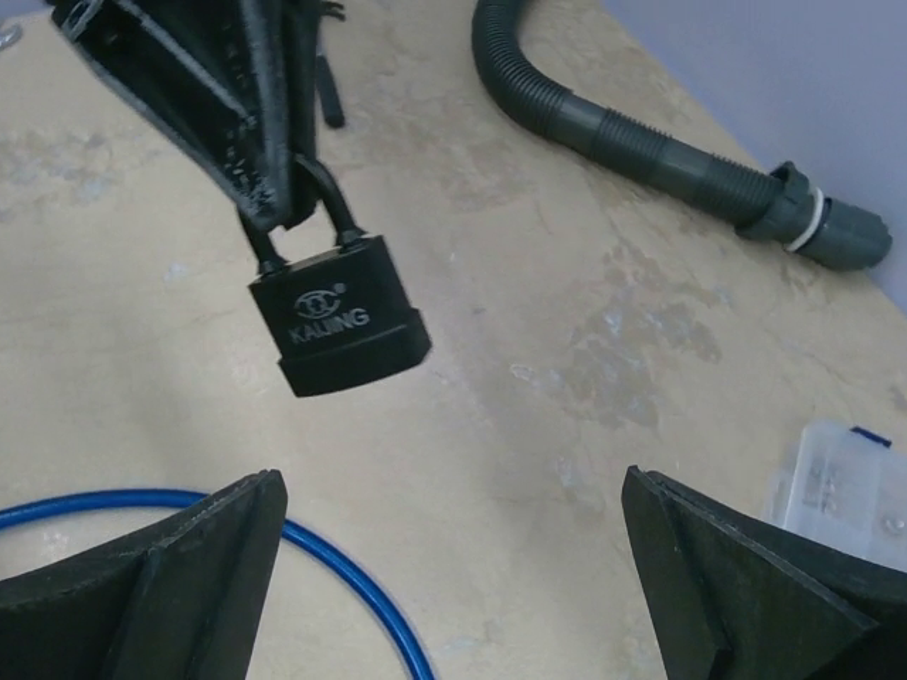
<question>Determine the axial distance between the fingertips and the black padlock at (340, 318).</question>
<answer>86mm</answer>
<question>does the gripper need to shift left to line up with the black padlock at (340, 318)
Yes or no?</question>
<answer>yes</answer>
